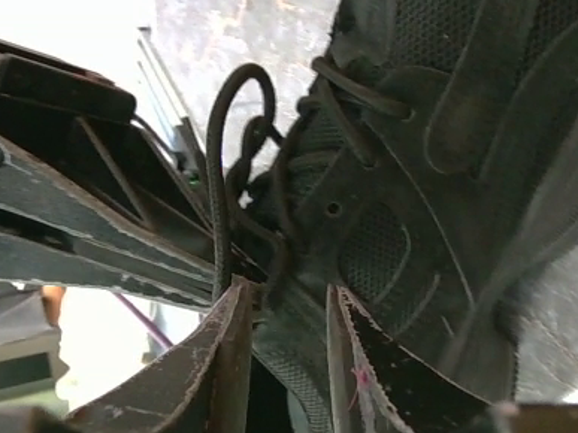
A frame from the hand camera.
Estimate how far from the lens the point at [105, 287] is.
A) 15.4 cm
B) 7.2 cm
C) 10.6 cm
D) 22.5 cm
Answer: A)
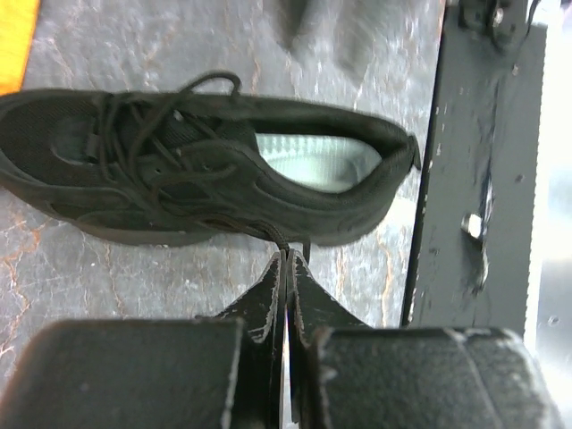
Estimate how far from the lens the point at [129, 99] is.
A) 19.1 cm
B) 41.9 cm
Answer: A)
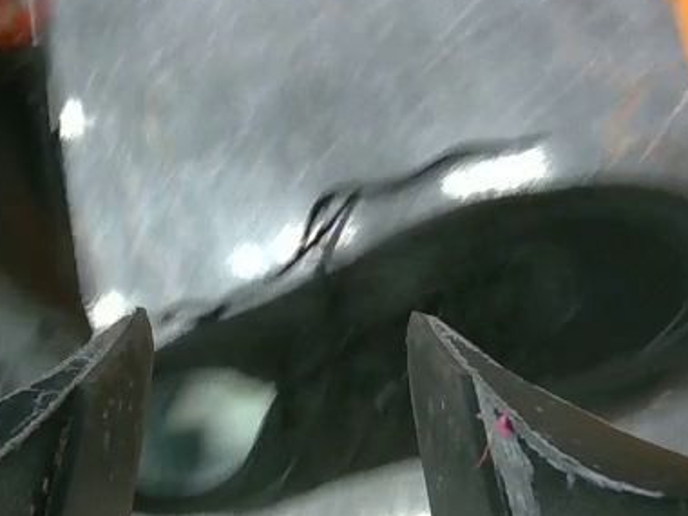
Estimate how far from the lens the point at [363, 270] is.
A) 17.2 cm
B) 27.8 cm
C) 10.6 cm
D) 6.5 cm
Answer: B)
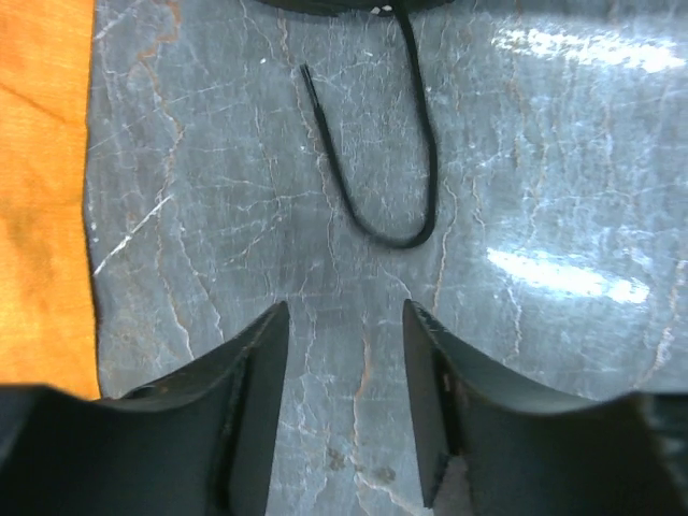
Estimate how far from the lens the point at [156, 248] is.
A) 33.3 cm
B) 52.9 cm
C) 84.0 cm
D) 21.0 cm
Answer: D)
